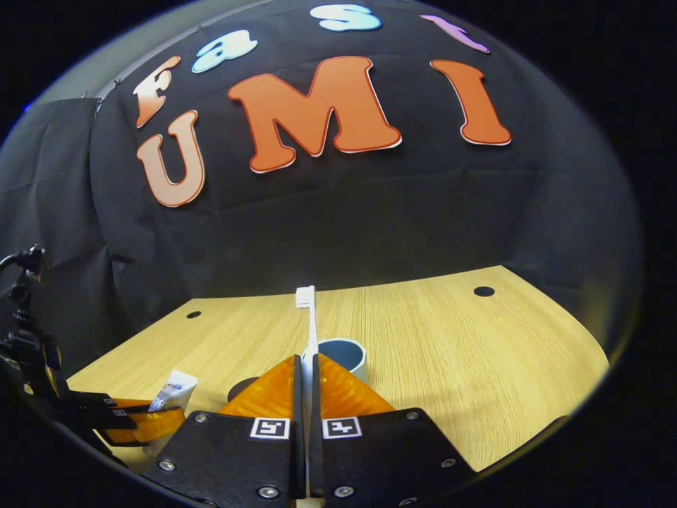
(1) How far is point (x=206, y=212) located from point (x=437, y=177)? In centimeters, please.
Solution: approx 71.0cm
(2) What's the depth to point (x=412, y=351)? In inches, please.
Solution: Depth: 14.0in.
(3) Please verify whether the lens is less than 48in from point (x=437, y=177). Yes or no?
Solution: Yes
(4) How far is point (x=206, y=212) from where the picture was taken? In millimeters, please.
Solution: The depth is 616mm.
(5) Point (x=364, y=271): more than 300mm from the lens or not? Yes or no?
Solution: Yes
